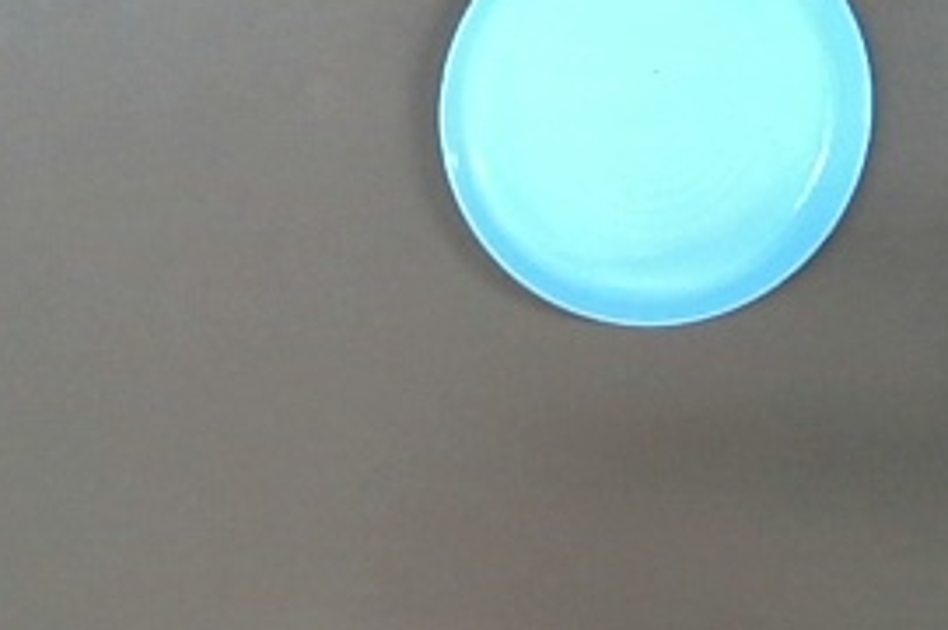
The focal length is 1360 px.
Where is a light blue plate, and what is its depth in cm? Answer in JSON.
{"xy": [655, 85], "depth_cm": 59.2}
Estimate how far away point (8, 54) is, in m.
0.612
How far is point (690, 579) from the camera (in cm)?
64.4
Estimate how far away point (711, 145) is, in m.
0.596
